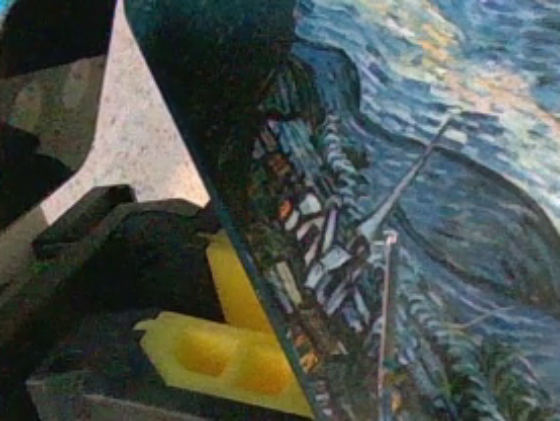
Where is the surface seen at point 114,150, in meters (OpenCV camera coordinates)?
(-0.067, -0.025, 0.335)

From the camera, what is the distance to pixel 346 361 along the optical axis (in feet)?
0.367

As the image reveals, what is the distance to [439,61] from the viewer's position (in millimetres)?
104

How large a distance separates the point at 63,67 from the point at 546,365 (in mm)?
94

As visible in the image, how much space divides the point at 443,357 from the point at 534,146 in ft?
0.093

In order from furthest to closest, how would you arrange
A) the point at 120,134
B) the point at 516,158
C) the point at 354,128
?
the point at 120,134, the point at 354,128, the point at 516,158

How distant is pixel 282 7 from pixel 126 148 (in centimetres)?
20.4

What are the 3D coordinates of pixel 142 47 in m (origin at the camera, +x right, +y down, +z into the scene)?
(-0.028, -0.034, 0.169)

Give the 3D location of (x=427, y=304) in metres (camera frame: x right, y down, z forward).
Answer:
(0.019, 0.012, 0.101)

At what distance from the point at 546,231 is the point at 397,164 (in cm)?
2.6

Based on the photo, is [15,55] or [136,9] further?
[136,9]

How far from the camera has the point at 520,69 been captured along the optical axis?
0.093m

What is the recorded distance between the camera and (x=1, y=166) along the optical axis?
0.419 feet

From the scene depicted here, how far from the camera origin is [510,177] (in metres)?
0.093

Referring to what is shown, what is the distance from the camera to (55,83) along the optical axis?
0.452 feet

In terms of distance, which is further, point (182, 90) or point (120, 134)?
point (120, 134)

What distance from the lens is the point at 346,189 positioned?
0.376 ft

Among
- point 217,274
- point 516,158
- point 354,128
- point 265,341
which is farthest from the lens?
point 217,274

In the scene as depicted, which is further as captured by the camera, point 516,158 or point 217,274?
point 217,274

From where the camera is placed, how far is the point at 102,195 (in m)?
0.197

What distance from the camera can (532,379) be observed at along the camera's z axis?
0.088 meters

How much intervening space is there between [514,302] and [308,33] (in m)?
0.057
